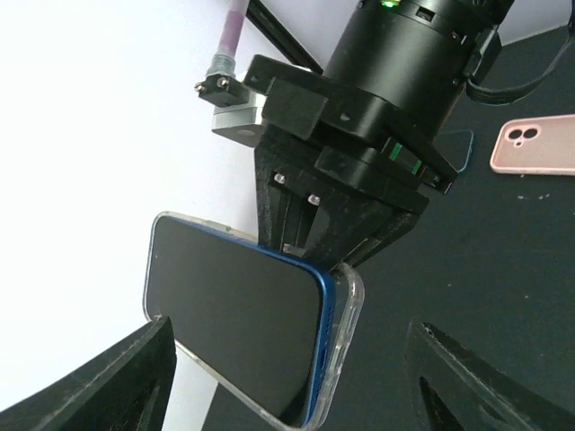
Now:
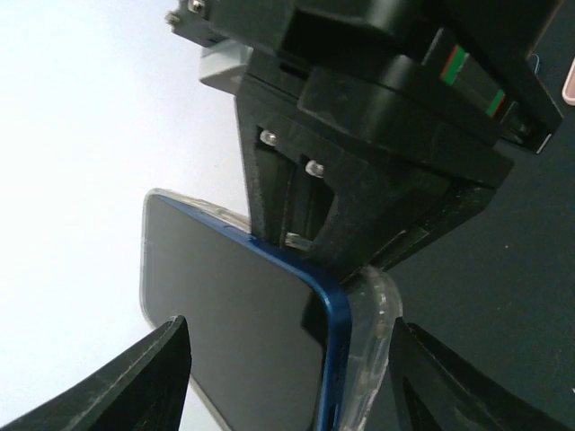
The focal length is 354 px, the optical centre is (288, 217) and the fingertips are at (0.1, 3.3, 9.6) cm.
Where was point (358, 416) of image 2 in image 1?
[338, 361]
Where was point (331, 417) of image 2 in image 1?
[322, 357]
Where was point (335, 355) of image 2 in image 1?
[327, 314]
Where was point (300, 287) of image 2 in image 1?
[302, 275]
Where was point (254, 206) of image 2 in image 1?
[263, 224]
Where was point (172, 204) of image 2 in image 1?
[185, 223]
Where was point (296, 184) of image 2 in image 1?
[291, 209]
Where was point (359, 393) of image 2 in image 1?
[338, 345]
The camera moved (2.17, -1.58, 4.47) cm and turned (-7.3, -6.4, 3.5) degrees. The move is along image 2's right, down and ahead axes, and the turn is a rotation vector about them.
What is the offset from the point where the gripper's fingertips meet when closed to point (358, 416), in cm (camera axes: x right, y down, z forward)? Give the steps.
Match in image 1: (338, 361)
Lens distortion: small
With the camera's turn undone = (338, 361) rotated by (7.3, 6.4, -3.5) degrees = (383, 309)
Shift in y = 309 − 416 = -107 px
Pixels from centre = 309 − 217 = 92 px
Depth = (focal length × move down − pixels from centre × move ahead) / shift = (354 × (-1.58) − 92 × 4.47) / (-107) = (-559.32 − 411.24) / (-107) = -970.56 / (-107) = 9.1 cm
Right of the camera = (x − centre x) × depth / focal length = (358 − 288) × 9.1 / 354 = 1.8 cm
Down from the camera = (y − centre y) × depth / focal length = (416 − 217) × 9.1 / 354 = 5.1 cm
From the fingertips = (right, down, depth) − fingertips = (1.8, 5.1, 9.1) − (0.1, 3.3, 9.6) = (1.7, 1.8, -0.5) cm
Would closing now pinch that exact spot? maybe
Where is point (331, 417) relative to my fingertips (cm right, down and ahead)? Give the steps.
Match in image 1: (322, 357)
Lens distortion: small
With the camera's turn undone = (322, 357) rotated by (7.3, 6.4, -3.5) degrees = (367, 306)
Shift in y = 306 − 417 = -111 px
Pixels from centre = 306 − 217 = 89 px
Depth = (focal length × move down − pixels from centre × move ahead) / shift = (354 × (-1.58) − 89 × 4.47) / (-111) = (-559.32 − 397.83) / (-111) = -957.15 / (-111) = 8.6 cm
Right of the camera = (x − centre x) × depth / focal length = (331 − 288) × 8.6 / 354 = 1.0 cm
Down from the camera = (y − centre y) × depth / focal length = (417 − 217) × 8.6 / 354 = 4.9 cm
From the fingertips = (right, down, depth) − fingertips = (1.0, 4.9, 8.6) − (0.1, 3.3, 9.6) = (0.9, 1.6, -1.0) cm
Would closing now pinch that exact spot? maybe
